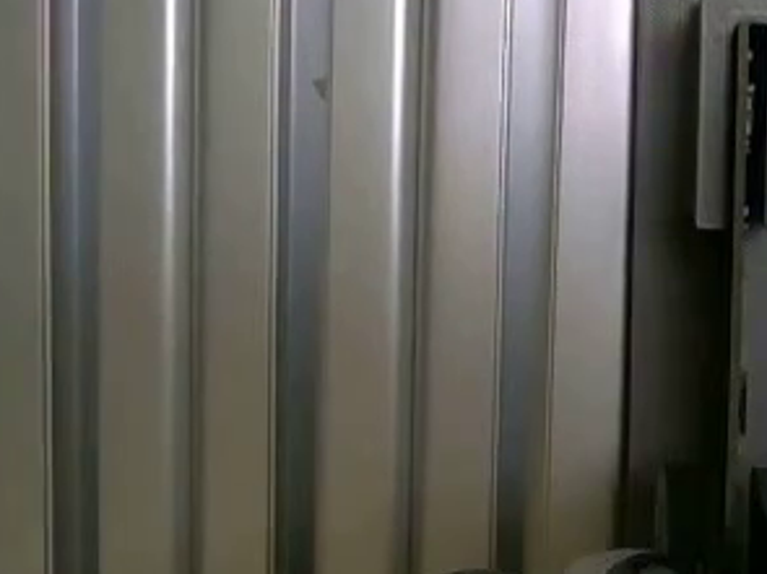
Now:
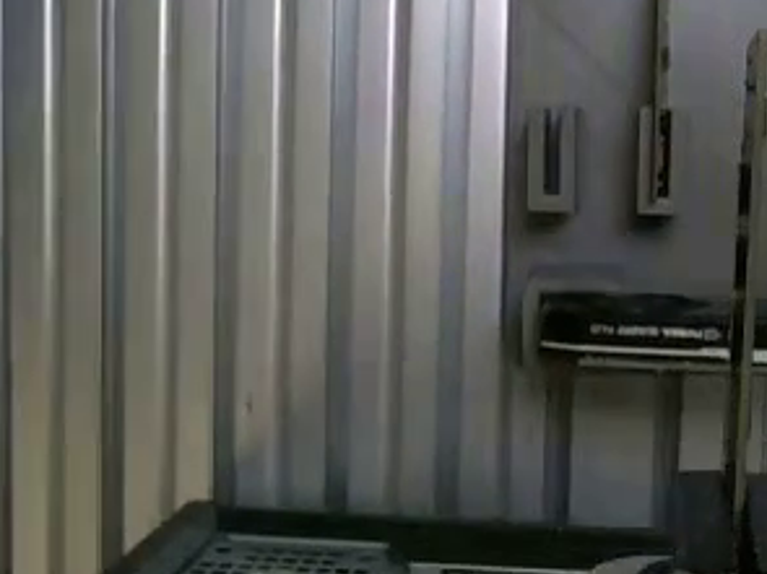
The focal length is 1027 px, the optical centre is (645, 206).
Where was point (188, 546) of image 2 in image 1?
out of view
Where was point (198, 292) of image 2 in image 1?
out of view
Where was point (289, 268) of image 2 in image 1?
out of view
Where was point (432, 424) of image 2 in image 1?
out of view
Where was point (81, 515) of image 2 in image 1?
out of view
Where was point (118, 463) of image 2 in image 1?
out of view
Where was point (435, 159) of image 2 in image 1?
out of view
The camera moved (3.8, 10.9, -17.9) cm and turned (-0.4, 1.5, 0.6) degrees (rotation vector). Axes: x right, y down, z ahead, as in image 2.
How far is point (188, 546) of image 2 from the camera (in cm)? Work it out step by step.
In image 1: out of view, so can't triangulate
Depth ≈ 34.0 cm
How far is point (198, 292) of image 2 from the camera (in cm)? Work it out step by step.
In image 1: out of view, so can't triangulate
Depth ≈ 36.2 cm
